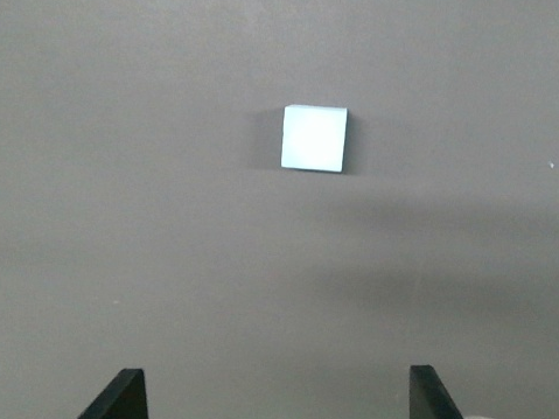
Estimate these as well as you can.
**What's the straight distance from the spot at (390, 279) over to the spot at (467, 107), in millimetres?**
About 213 mm apart.

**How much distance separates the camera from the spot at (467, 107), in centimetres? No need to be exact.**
It's roughly 47 cm from the lens.

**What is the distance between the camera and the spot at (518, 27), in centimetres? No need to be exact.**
Somewhere near 45 cm.

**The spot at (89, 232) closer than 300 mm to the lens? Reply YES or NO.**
NO.

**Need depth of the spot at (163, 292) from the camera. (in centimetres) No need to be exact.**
58 cm, roughly.

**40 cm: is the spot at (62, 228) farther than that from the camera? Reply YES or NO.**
YES.

